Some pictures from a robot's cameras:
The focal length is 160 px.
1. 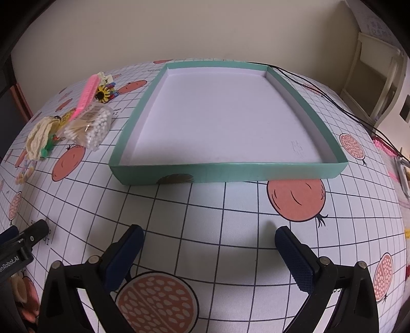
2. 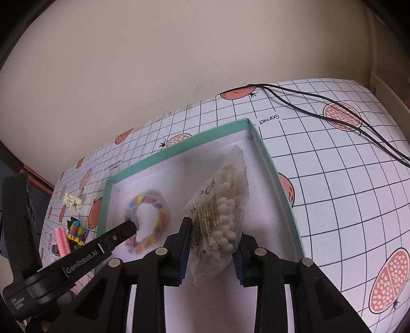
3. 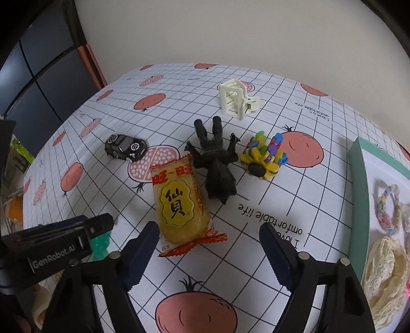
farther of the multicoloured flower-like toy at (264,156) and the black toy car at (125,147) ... the black toy car
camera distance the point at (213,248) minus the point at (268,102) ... -10 cm
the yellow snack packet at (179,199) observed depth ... 13 cm
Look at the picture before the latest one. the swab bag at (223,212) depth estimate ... 10 cm
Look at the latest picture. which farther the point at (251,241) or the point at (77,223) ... the point at (251,241)
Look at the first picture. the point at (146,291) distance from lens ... 9 cm
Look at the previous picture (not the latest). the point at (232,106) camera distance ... 23 cm
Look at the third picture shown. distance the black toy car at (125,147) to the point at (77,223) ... 12 cm
